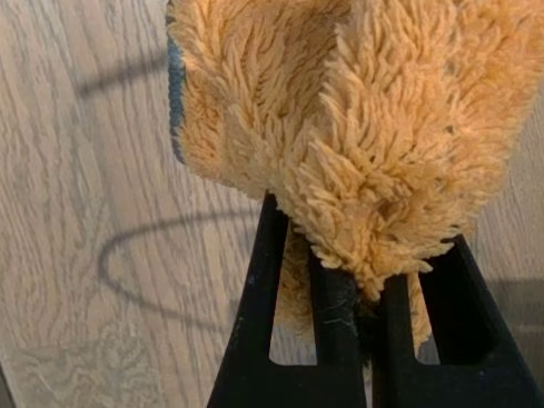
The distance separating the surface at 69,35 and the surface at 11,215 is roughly 15.0 cm.
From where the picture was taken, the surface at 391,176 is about 9.5 cm away.
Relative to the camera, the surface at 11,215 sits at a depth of 55.1 cm.
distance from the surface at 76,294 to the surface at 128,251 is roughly 6.0 cm
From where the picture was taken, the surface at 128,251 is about 56.3 cm away.
